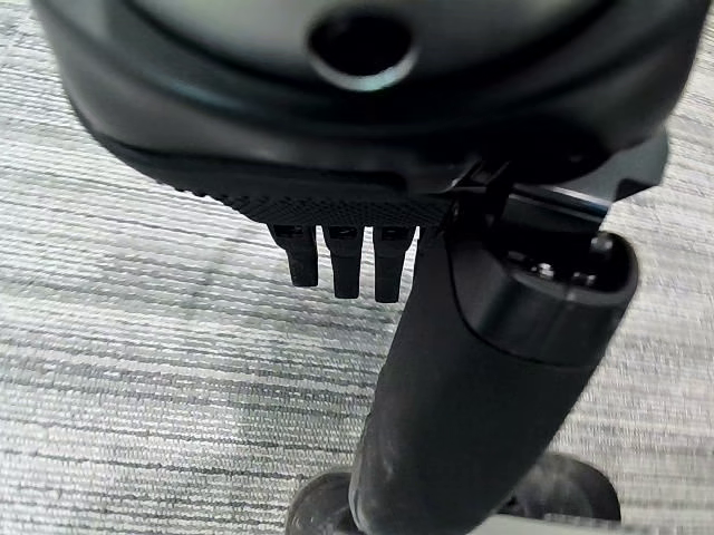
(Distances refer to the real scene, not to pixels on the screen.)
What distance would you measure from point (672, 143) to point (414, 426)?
0.361m

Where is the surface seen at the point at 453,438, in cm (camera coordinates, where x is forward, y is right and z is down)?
(7.0, 1.6, 3.3)

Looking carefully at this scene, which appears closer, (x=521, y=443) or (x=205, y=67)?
(x=205, y=67)

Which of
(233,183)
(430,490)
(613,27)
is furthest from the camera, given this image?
(430,490)

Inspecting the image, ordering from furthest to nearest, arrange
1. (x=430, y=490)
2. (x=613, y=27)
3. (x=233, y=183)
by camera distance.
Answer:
(x=430, y=490) > (x=233, y=183) > (x=613, y=27)

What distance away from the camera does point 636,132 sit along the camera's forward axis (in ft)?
0.160

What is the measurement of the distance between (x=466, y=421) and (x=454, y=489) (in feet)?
0.076

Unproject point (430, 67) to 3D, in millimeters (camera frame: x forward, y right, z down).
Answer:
(43, 7, -27)

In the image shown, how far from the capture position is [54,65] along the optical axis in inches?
8.95

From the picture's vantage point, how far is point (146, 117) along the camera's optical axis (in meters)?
0.046

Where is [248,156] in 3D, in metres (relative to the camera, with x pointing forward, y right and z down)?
(0.051, -0.019, -0.019)

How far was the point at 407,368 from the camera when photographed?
0.074 metres

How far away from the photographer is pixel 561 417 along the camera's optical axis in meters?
0.066

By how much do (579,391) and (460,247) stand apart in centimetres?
3.4

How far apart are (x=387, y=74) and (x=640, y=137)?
39 mm

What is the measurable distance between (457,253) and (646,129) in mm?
32

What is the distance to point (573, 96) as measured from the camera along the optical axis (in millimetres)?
44

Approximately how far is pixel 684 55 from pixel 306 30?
0.152 ft

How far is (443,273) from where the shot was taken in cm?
6.4

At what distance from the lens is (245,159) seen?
0.051 meters

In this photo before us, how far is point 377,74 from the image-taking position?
44mm

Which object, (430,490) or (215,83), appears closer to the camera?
(215,83)
